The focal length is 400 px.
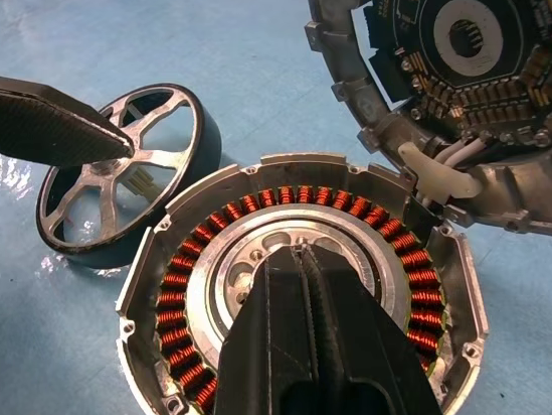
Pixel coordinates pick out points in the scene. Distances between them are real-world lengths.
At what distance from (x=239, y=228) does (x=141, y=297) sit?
0.037 meters

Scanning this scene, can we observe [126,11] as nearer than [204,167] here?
No

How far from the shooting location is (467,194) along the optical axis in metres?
0.102

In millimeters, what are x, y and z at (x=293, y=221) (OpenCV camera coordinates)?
(5, 4, 129)

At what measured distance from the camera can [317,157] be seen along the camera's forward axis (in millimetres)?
137

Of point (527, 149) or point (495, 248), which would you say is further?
point (495, 248)

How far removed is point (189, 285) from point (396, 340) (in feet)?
0.229

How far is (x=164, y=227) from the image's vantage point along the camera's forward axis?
0.131 meters

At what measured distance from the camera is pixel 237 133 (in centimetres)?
20.4

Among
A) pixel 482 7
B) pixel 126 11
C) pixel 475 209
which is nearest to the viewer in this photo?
pixel 482 7

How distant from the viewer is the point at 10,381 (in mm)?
135

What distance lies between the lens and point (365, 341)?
6.4cm

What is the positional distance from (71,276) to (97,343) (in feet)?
0.120

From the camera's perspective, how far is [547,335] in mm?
125

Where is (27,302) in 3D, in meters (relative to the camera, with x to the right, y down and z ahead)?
(-0.102, 0.039, 0.156)

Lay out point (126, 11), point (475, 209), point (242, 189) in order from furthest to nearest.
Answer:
point (126, 11) > point (242, 189) > point (475, 209)

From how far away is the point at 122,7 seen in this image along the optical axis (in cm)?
34.2

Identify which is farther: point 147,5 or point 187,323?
point 147,5

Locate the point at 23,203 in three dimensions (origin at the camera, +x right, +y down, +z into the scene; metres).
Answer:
(-0.129, -0.002, 0.195)

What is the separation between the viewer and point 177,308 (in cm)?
11.6

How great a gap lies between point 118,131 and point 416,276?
107 millimetres

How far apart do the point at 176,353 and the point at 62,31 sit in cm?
33.7

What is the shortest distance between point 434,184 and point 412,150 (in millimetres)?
11
